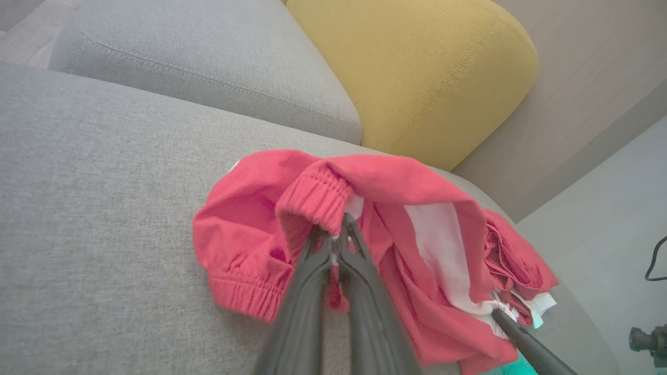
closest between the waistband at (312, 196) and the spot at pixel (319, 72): The waistband at (312, 196)
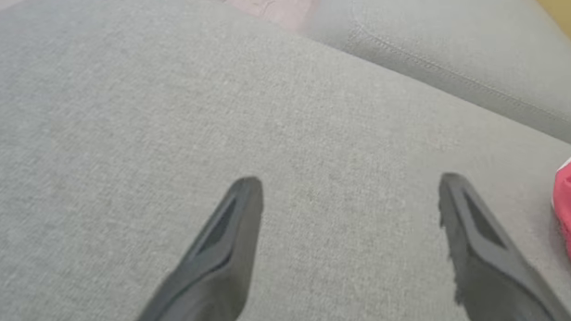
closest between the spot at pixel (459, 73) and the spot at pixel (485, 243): The spot at pixel (485, 243)
